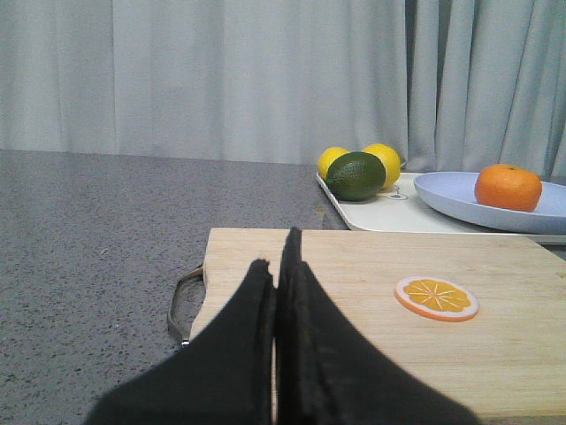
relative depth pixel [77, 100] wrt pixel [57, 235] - 0.300 m
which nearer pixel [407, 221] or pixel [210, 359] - pixel [210, 359]
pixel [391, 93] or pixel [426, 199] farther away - pixel [391, 93]
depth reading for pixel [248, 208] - 0.539 m
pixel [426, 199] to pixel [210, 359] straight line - 0.508 m
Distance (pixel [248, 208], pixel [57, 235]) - 0.211 m
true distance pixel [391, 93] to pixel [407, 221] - 0.322 m
